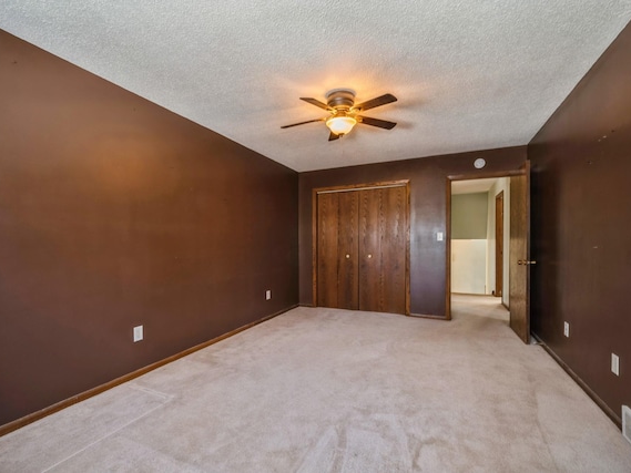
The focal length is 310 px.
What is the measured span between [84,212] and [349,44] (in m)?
2.12

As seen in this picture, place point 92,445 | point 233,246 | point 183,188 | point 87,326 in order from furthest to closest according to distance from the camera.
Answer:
point 233,246
point 183,188
point 87,326
point 92,445

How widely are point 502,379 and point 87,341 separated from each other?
123 inches

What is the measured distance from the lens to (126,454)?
5.08ft

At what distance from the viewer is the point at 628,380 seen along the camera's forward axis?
1762 mm

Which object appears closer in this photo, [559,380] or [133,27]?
[133,27]

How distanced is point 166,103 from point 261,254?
214 centimetres

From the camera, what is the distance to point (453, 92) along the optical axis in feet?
8.29

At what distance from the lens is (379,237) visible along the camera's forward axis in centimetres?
472

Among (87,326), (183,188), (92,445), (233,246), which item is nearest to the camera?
(92,445)

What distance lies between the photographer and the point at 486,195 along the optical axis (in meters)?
6.90

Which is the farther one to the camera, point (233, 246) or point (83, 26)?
point (233, 246)

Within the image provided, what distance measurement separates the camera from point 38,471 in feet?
4.68

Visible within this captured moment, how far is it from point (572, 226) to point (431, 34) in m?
1.90

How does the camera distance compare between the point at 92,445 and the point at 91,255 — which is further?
the point at 91,255

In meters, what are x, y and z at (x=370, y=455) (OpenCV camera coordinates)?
(0.28, 1.11, 1.56)

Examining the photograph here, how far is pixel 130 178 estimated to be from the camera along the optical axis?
8.06ft

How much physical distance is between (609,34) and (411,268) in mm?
3149

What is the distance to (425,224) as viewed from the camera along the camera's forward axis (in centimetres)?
445

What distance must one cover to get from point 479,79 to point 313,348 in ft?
9.01

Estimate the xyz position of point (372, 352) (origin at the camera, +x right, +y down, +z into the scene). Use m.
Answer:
(0.55, 1.14, 3.01)

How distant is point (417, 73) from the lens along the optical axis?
2.23 metres

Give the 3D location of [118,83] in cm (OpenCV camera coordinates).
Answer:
(-153, -118, 233)
